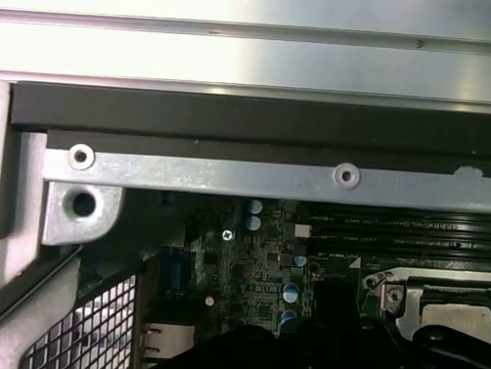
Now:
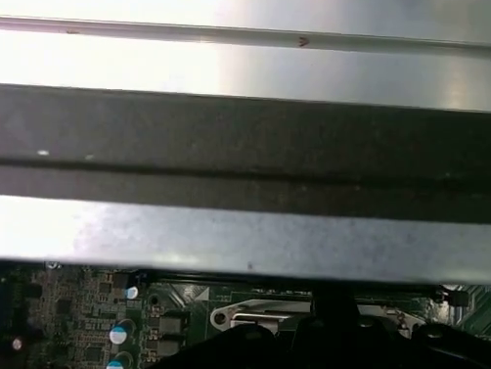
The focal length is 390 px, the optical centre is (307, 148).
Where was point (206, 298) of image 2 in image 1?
[358, 266]
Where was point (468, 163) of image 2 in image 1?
on the gripper
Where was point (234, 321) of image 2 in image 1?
[384, 285]
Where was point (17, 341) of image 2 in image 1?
[209, 298]
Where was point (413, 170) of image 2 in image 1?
on the gripper
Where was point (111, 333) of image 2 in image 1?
[285, 293]
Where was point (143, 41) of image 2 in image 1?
[283, 42]
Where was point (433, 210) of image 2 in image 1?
on the gripper
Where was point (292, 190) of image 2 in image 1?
moved
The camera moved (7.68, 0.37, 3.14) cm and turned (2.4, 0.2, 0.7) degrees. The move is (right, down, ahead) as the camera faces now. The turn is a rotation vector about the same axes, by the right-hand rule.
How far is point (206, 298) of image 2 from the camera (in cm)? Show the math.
Same point in image 1: (358, 266)
Lens distortion: small
Without the rotation = (358, 266) rotated by (-2.4, -0.2, -0.7) degrees = (359, 283)
Shift in x = 359 - 206 = 153 px
Pixels from centre = 359 - 307 = 52 px
Depth = (focal length · move right - pixels from centre · move ahead) / shift = (390 · 7.68 - 52 · 3.14) / 153 = (2995.2 - 163.28) / 153 = 2831.92 / 153 = 18.5 cm
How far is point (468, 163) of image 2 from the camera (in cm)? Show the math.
Same point in image 1: it moves with the camera, so can't triangulate
Depth ≈ 4.3 cm
